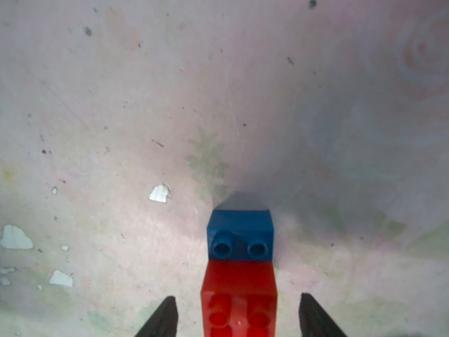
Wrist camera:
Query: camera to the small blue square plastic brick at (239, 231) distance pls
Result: 94 millimeters
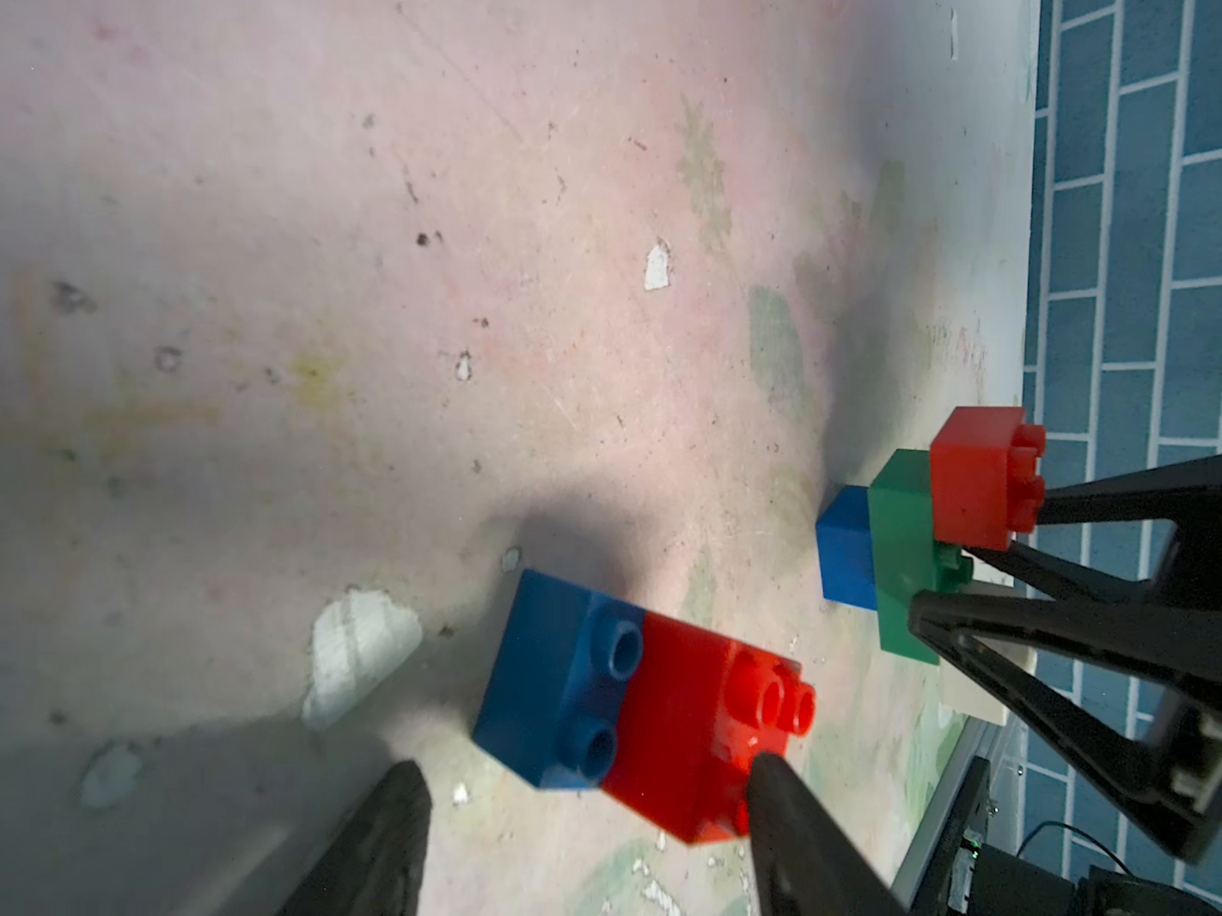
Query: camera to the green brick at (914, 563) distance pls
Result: 185 millimeters
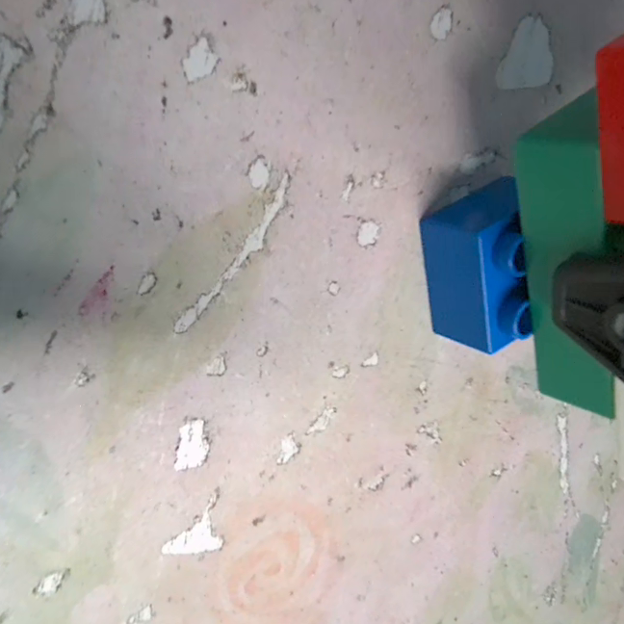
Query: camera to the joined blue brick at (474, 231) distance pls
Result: 150 millimeters
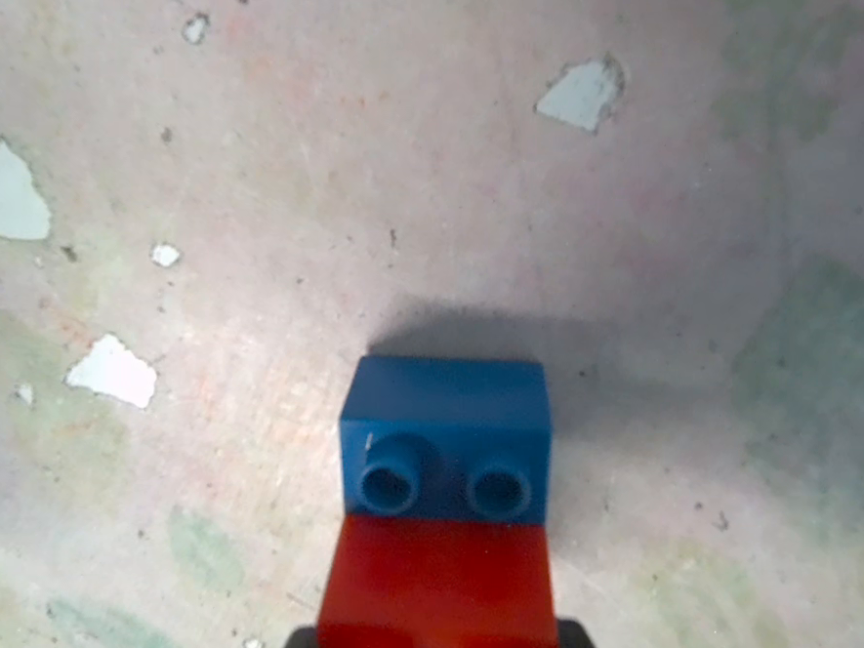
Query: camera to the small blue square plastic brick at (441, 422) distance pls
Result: 97 millimeters
